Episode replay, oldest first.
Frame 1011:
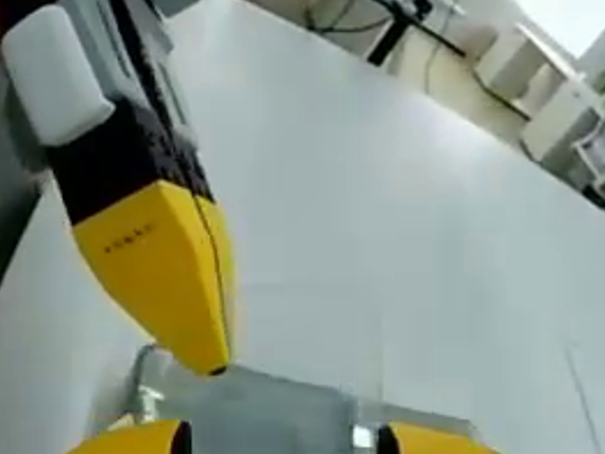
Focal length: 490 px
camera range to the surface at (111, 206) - 104 mm.
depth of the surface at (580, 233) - 825 mm.
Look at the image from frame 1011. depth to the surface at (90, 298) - 263 mm.
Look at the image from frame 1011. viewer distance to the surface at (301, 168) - 465 mm.
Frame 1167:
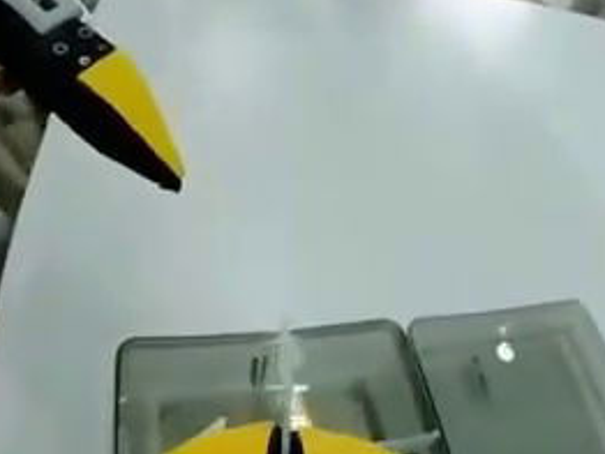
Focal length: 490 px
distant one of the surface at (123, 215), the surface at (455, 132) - The surface at (455, 132).
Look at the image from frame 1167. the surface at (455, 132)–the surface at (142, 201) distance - 259 mm.
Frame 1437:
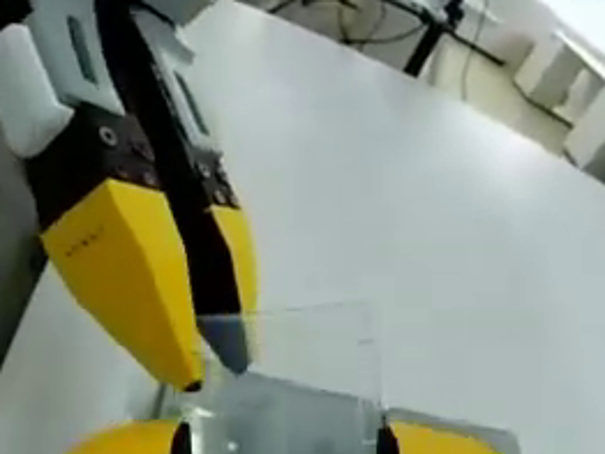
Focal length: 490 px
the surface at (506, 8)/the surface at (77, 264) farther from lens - The surface at (506, 8).
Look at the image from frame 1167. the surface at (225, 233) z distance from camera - 284 mm.
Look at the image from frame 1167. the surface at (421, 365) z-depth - 193 mm.
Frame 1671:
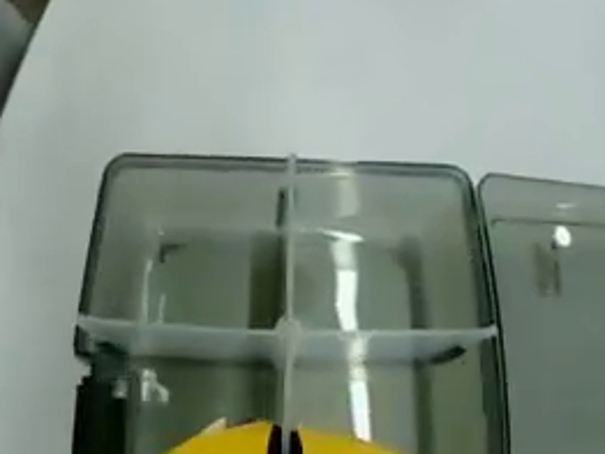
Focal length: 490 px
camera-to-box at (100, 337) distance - 123 mm.
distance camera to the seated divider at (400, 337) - 123 mm.
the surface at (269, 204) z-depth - 164 mm.
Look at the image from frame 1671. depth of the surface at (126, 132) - 200 mm.
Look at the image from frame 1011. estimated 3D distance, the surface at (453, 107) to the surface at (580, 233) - 2773 mm.
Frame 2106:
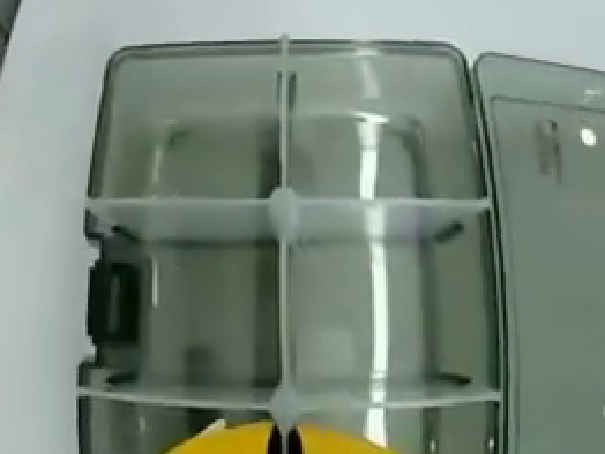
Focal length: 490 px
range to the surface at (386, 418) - 160 mm.
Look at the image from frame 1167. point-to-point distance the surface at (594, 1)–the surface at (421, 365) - 3815 mm.
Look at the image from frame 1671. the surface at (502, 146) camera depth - 213 mm.
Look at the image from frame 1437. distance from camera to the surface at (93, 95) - 107 mm.
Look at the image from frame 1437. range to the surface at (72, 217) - 99 mm.
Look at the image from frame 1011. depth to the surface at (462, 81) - 4074 mm.
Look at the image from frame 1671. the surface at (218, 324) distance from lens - 168 mm.
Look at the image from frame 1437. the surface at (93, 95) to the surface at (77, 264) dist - 41 mm.
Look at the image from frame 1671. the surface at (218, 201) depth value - 161 mm.
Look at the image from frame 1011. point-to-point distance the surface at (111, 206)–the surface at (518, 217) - 691 mm.
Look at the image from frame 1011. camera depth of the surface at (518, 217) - 688 mm.
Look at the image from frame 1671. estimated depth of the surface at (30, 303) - 165 mm.
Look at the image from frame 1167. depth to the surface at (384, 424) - 207 mm.
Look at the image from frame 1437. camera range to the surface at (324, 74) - 626 mm.
